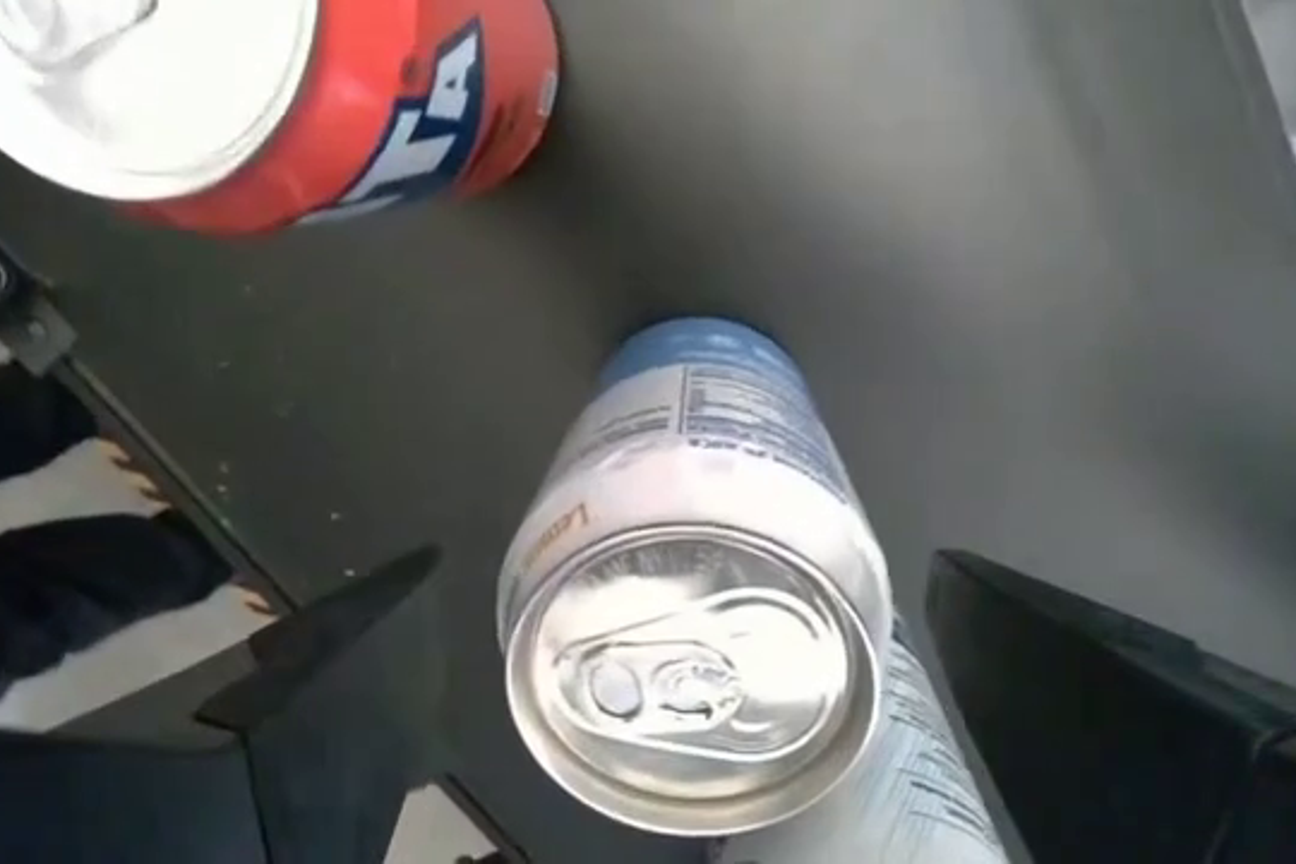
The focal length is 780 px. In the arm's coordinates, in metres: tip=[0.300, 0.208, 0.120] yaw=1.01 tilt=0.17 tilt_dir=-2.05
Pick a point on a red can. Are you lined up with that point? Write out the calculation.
Red can: at (248, 99)
Where the gripper would land: (699, 558)
Offset right in the picture: about -0.057 m
Offset up in the picture: about 0.062 m
Picture right, in the arm's axes = (cos(yaw), sin(yaw)) = (cos(1.01), sin(1.01)) = (0.532, 0.847)
Picture up, in the arm's axes = (-sin(yaw), cos(yaw)) = (-0.847, 0.532)
Move = offset right * picture right + offset up * picture up = -0.057 * (0.532, 0.847) + 0.062 * (-0.847, 0.532) = (-0.083, -0.015) m
Goal = tip + move = (0.300, 0.208) + (-0.083, -0.015) = (0.217, 0.193) m
Distance to move = sqrt((-0.083)^2 + (-0.015)^2) = 0.084 m
Lined up (within 0.02 m)? 0.084 >= 0.02, so no
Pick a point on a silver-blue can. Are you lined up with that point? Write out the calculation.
Silver-blue can: at (697, 630)
Where the gripper would land: (699, 558)
Offset right in the picture: about 0.000 m
Offset up in the picture: about -0.012 m
Picture right, in the arm's axes = (cos(yaw), sin(yaw)) = (cos(1.01), sin(1.01)) = (0.532, 0.847)
Picture up, in the arm's axes = (-sin(yaw), cos(yaw)) = (-0.847, 0.532)
Move = offset right * picture right + offset up * picture up = 0.000 * (0.532, 0.847) + (-0.012) * (-0.847, 0.532) = (0.010, -0.006) m
Goal = tip + move = (0.300, 0.208) + (0.010, -0.006) = (0.310, 0.202) m
Distance to move = sqrt(0.010^2 + (-0.006)^2) = 0.012 m
Lined up (within 0.02 m)? 0.012 < 0.02, so yes
